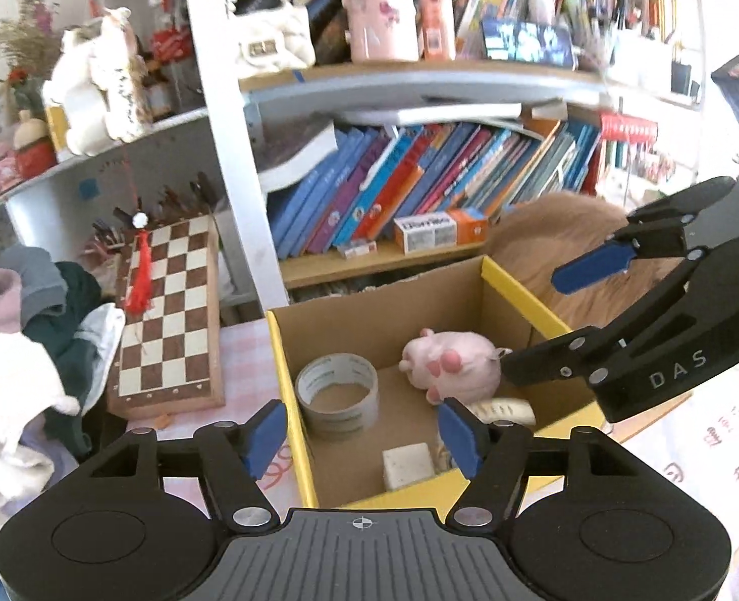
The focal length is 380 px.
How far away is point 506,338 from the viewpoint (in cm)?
38.1

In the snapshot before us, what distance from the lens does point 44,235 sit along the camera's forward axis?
1.568ft

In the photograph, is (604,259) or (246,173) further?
(246,173)

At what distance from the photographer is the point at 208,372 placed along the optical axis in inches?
14.78

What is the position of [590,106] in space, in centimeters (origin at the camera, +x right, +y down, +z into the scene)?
(48.9, -43.4, 64.9)

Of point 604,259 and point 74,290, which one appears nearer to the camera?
point 604,259

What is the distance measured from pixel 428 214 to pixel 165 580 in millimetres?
595

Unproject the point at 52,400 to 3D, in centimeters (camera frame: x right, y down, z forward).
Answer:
(-31.6, 9.6, 26.6)

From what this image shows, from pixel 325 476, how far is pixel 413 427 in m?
0.099

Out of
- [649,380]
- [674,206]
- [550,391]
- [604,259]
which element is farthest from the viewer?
[550,391]

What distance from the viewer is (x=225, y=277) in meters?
0.566

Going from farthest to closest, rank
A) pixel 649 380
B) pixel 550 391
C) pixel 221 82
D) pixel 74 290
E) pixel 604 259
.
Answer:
pixel 74 290 → pixel 221 82 → pixel 550 391 → pixel 604 259 → pixel 649 380

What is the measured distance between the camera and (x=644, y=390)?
8.5 cm

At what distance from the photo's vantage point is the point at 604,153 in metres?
0.621

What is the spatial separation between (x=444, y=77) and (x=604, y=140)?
389mm

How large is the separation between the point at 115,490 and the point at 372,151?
542 millimetres

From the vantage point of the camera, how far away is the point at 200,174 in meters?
0.575

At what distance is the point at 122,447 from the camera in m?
0.075

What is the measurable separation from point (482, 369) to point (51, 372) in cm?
44.9

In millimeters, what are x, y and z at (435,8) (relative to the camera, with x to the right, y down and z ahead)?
(87, -382, 378)

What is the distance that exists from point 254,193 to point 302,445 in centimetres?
32.6

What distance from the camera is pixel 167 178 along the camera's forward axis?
64.3 centimetres

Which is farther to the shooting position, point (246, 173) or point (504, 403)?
point (246, 173)
